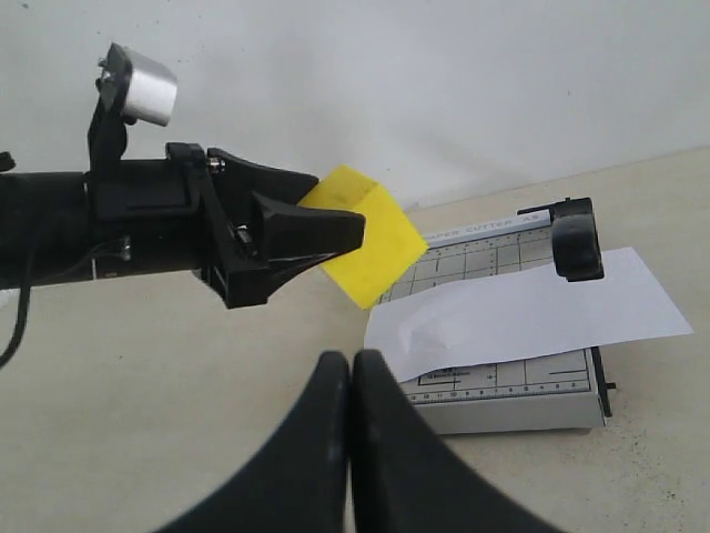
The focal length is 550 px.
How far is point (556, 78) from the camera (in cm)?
59.0
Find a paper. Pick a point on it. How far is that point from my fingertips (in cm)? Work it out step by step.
Where the fingertips would meet: at (350, 388), depth ≈ 12.0 cm
Paper: at (518, 315), depth ≈ 42.7 cm
Ahead = object depth - fingertip depth = 42.7 - 12.0 = 30.7 cm
Right of the fingertips ≈ 12.9 cm
Down from the fingertips ≈ 2.4 cm
Straight-line distance = sqrt(ahead^2 + right^2 + down^2) = sqrt(30.7^2 + 12.9^2 + 2.4^2) = 33.4 cm
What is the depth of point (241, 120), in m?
0.716
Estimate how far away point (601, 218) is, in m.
0.556
